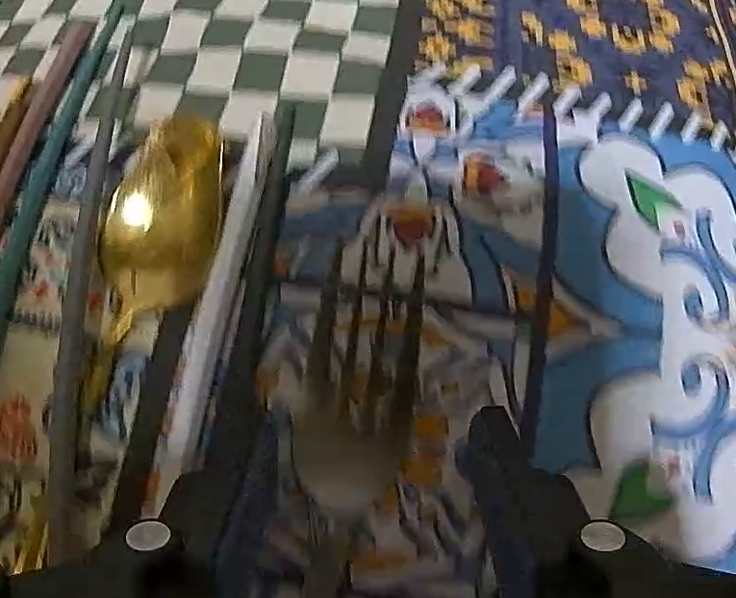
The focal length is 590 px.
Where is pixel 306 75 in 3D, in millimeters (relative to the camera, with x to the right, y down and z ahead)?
(-18, -64, 161)

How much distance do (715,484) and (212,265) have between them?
0.133m

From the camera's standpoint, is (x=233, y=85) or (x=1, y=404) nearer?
(x=1, y=404)

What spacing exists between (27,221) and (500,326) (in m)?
0.129

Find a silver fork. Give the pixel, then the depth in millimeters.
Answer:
(342, 397), 129 millimeters

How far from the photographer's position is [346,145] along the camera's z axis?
0.151m

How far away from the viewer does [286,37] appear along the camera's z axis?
167mm

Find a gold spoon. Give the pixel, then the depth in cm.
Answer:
[161, 221], 12.8 cm

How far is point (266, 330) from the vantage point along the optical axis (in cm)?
13.5

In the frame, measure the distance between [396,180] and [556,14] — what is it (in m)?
0.087

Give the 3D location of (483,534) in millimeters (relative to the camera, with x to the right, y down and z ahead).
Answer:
(25, 50, 118)

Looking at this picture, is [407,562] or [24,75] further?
[24,75]

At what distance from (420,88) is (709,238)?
90mm

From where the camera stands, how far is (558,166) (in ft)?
0.487

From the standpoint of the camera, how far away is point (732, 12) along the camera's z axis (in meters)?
0.179

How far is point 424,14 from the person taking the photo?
170 millimetres

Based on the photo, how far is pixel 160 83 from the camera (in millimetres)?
162

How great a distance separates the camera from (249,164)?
151mm
